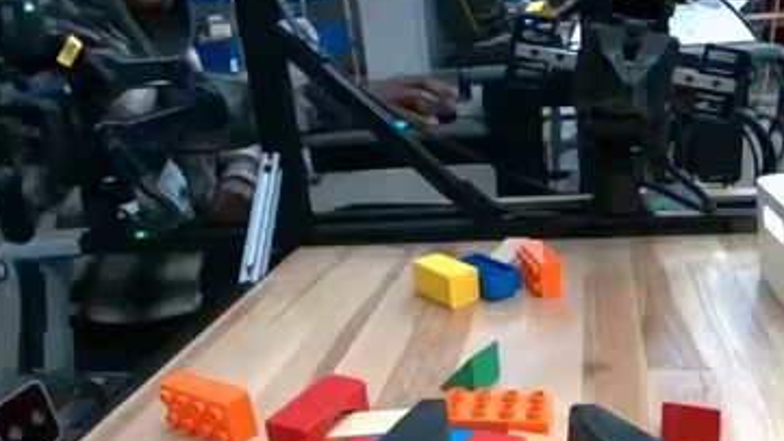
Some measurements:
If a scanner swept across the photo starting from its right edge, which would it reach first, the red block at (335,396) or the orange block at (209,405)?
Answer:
The red block
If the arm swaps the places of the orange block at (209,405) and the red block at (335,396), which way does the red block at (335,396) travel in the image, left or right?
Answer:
Left
